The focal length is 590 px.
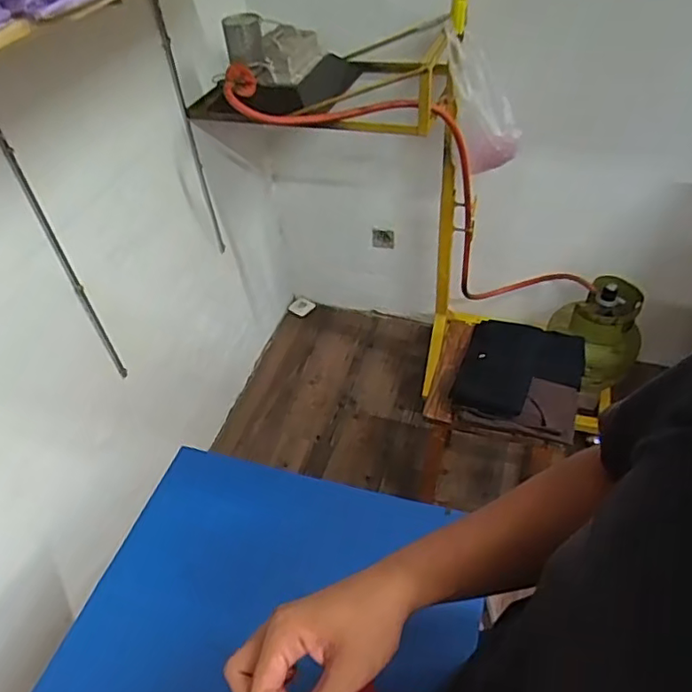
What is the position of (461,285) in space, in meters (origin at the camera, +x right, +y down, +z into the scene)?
(0.367, -0.192, 1.856)

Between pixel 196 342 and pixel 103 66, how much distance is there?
2.357 ft

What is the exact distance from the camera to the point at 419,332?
2128mm

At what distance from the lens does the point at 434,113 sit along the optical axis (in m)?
1.264

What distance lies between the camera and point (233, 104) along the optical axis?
1.231 meters

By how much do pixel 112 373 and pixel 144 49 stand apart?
694 mm

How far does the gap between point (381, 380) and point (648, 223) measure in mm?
930

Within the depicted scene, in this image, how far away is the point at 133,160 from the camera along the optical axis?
1.281 meters

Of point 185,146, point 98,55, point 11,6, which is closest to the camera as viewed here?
point 11,6

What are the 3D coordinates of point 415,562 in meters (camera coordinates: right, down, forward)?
(0.053, 0.165, 0.447)

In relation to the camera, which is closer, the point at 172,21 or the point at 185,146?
the point at 172,21

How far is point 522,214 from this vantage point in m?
1.648

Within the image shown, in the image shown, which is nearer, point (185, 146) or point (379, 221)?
point (185, 146)

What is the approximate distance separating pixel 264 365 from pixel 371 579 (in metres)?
1.663

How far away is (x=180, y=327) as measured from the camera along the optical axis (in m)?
1.505

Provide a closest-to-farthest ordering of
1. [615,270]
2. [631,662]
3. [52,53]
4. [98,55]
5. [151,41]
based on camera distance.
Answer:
[631,662], [52,53], [98,55], [151,41], [615,270]

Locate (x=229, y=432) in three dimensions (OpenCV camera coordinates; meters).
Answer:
(-0.375, 0.278, 1.886)

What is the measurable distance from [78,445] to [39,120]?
67.5cm

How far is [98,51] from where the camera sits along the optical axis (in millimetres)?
1092

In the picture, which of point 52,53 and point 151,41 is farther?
point 151,41

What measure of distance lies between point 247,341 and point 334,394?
33.5 cm

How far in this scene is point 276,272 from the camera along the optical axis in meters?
1.997

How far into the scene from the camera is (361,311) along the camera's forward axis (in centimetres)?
221.9
